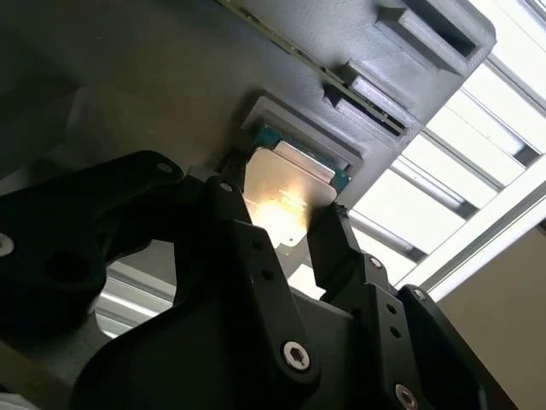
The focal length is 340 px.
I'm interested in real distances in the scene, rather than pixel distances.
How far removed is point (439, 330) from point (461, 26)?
104 millimetres

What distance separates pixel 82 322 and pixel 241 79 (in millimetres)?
118

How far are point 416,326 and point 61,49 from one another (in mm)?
174

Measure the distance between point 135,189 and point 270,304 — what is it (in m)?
0.049

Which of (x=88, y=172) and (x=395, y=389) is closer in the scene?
(x=395, y=389)

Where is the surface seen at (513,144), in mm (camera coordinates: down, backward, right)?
(-31, -174, 125)

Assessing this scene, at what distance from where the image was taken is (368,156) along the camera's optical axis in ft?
0.546

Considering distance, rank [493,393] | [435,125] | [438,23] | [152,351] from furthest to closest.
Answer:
[435,125] > [438,23] > [493,393] > [152,351]

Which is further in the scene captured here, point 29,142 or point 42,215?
point 29,142

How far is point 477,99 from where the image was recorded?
16.1cm

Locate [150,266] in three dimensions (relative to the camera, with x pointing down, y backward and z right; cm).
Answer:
(3.8, -20.7, -7.5)

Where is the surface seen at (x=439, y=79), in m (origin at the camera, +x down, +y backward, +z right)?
(-0.055, -0.148, 0.074)

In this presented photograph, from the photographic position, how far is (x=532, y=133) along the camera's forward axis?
0.559 feet

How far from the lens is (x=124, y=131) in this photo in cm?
16.2

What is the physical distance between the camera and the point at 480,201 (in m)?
0.191

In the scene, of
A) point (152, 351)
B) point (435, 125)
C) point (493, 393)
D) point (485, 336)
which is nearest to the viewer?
point (152, 351)

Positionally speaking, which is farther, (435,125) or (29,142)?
(435,125)

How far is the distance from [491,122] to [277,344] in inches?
6.52

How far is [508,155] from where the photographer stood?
0.580 ft

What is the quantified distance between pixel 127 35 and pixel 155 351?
133 millimetres

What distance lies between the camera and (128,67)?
0.147 meters

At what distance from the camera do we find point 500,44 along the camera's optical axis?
148mm

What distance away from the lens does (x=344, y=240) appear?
13.1 cm
